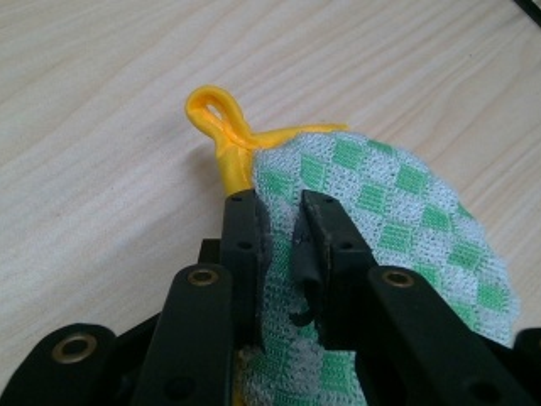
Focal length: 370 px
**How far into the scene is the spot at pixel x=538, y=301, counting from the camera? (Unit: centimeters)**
16.0

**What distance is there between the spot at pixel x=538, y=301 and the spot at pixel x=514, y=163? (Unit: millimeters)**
64

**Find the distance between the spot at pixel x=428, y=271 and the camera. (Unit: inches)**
4.6

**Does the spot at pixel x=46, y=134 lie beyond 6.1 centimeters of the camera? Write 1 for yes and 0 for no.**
1

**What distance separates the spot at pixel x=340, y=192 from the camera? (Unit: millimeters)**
111

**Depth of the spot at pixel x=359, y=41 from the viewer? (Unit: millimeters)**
186

